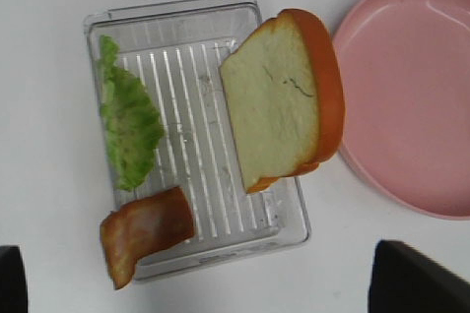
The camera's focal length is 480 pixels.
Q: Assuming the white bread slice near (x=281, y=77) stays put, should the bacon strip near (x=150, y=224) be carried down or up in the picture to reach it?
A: Up.
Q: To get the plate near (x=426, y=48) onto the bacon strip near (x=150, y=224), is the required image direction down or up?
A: Down.
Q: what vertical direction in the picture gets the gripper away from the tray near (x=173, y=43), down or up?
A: Down.
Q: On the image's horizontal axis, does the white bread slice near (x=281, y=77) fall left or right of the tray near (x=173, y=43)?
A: Right.
